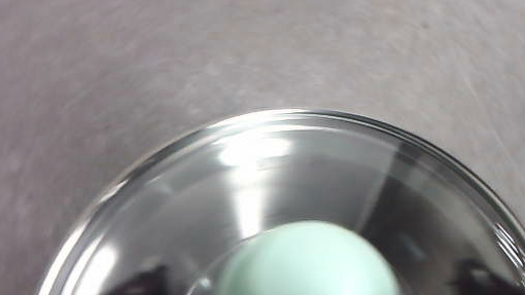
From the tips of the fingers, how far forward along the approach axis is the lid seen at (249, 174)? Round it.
~6 centimetres

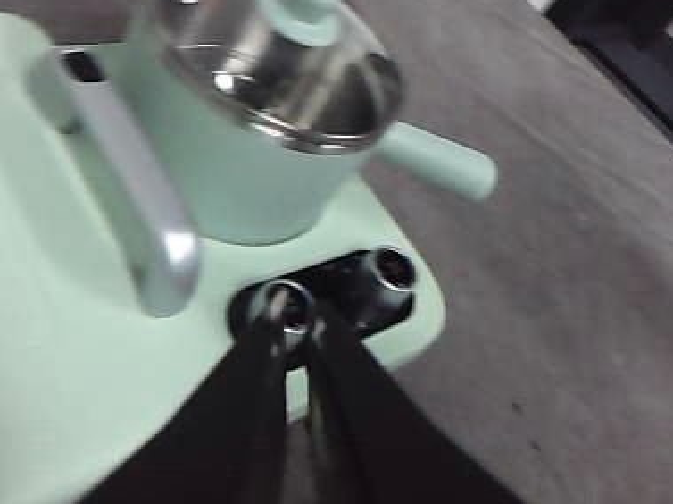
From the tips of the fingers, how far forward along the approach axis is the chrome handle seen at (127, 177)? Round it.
~22 centimetres

